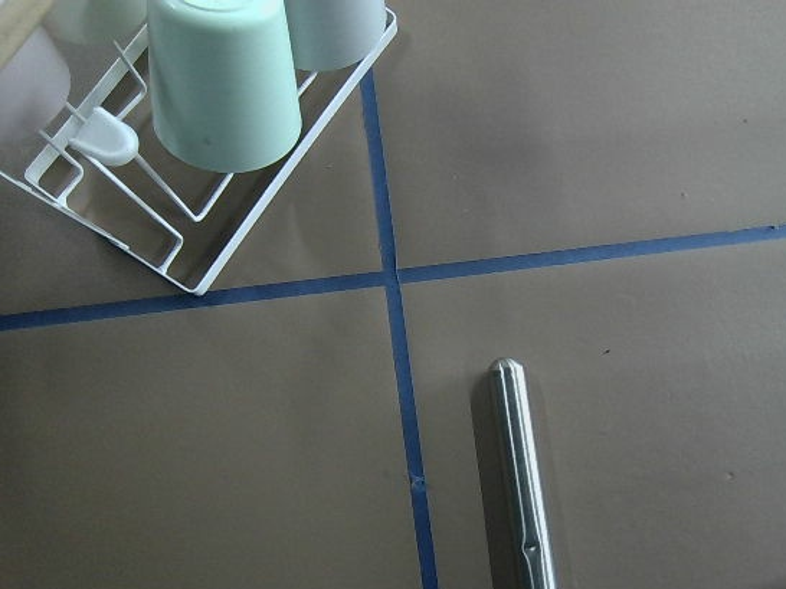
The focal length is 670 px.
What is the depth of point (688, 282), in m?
0.45
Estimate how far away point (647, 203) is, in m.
0.46
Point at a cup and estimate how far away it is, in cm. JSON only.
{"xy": [222, 64], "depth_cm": 29.9}
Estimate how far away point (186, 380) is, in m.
0.42
